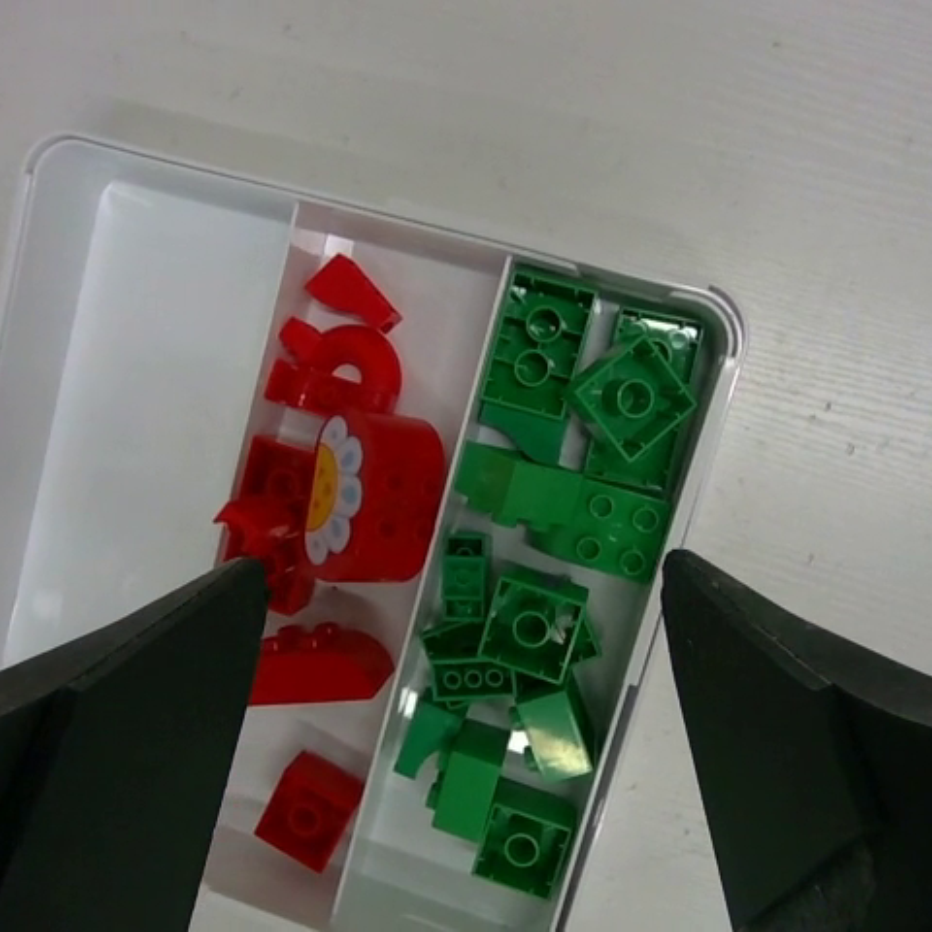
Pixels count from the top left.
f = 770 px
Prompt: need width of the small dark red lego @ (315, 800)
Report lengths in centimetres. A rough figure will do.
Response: about 3 cm

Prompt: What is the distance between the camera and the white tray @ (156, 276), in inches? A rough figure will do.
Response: about 13 in

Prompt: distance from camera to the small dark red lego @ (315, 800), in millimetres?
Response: about 304 mm

